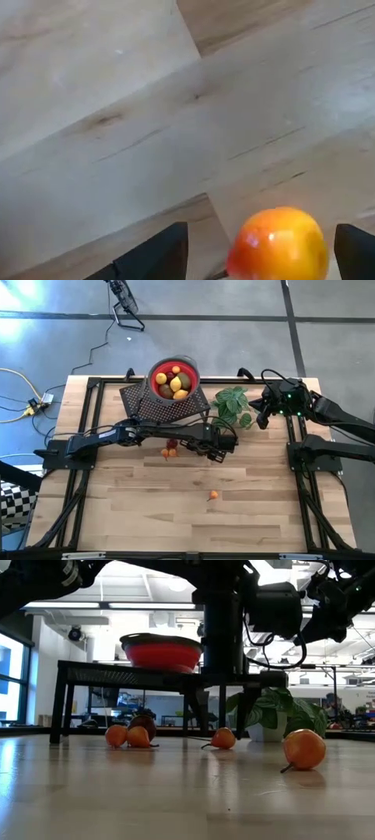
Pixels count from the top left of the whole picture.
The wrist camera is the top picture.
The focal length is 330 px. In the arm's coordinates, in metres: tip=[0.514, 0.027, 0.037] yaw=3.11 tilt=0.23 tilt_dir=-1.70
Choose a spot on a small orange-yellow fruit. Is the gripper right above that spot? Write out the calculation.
Small orange-yellow fruit: at (278, 252)
Where the gripper would land: (258, 238)
Gap right in the picture ≈ 0.006 m
Gap up in the picture ≈ -0.005 m
Picture right, in the arm's axes = (cos(yaw), sin(yaw)) = (cos(3.11), sin(3.11)) = (-1.000, 0.032)
Picture up, in the arm's axes = (-sin(yaw), cos(yaw)) = (-0.032, -1.000)
Move = gap right · picture right + gap up · picture up = 0.006 · (-1.000, 0.032) + (-0.005) · (-0.032, -1.000) = (-0.006, 0.005) m
New position = tip + move = (0.514, 0.027) + (-0.006, 0.005) = (0.508, 0.032) m
Length of the move = √((-0.006)² + 0.005²) = 0.008 m
Lined up (within 0.02 m)? 0.008 < 0.02, so yes
